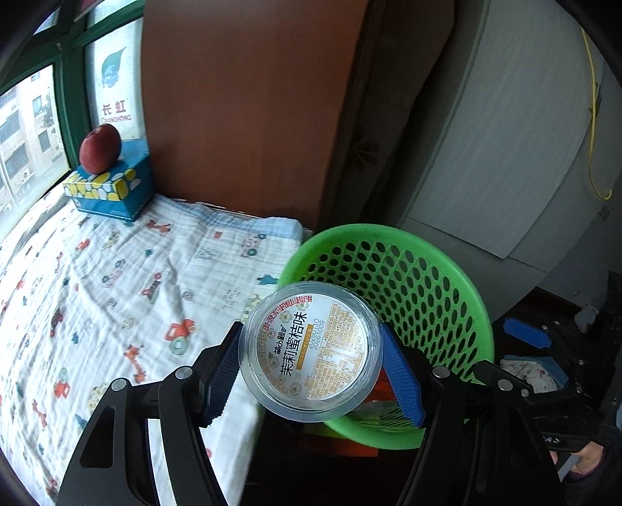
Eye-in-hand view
| the spot at (374,338) z-depth | 0.111 m |
| the spot at (257,442) depth estimate | 0.177 m |
| the spot at (105,240) range from camera | 0.293 m |
| the spot at (351,329) camera distance | 0.113 m |
| the spot at (351,329)–the spot at (105,240) distance | 0.416 m |
| depth to the spot at (511,240) | 0.499 m |
